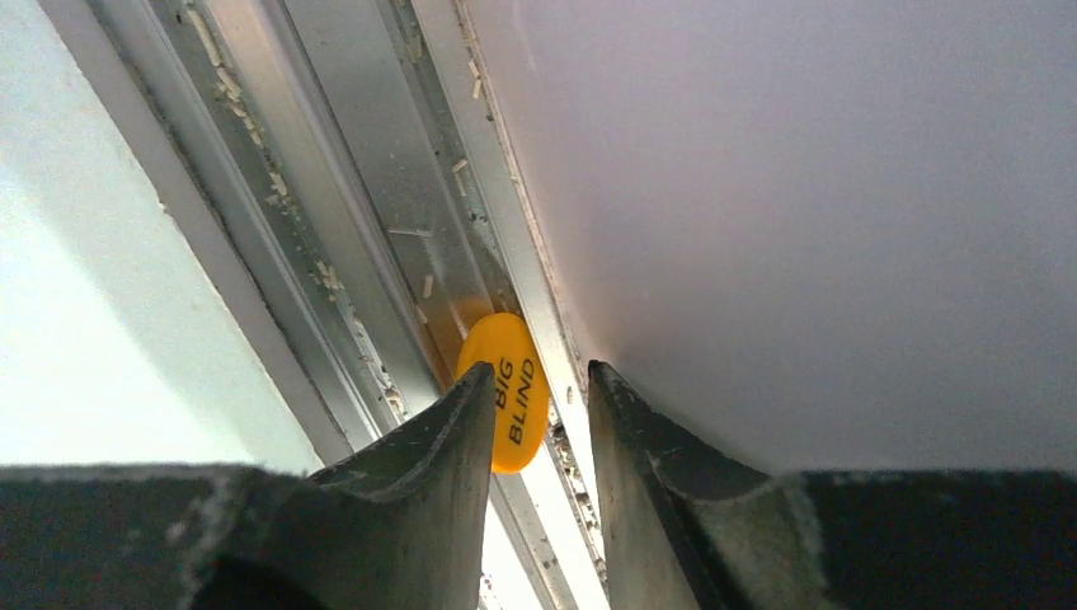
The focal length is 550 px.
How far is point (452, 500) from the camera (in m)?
0.082
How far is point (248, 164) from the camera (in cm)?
11.6
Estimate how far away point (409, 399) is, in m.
0.147
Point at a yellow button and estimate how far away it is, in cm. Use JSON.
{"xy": [499, 343], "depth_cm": 16.6}
